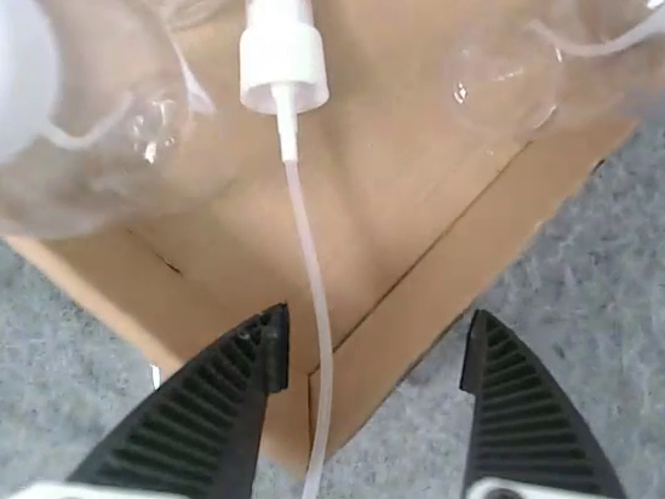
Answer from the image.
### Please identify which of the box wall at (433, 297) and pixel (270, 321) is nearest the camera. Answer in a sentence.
Of the box wall at (433, 297) and pixel (270, 321), the shallower in depth is pixel (270, 321).

